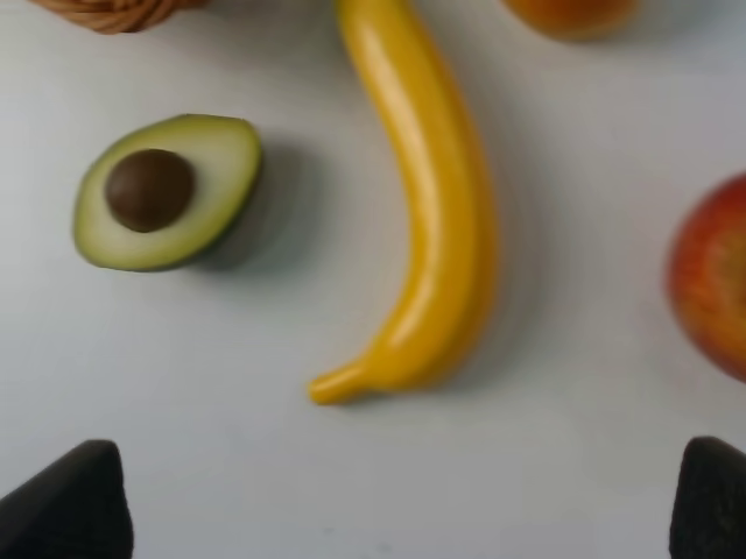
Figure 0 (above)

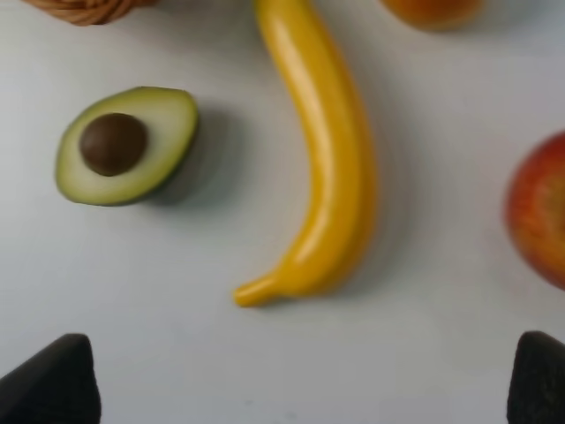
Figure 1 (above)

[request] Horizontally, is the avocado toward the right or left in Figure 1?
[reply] Left.
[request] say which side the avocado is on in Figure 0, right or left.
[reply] Left.
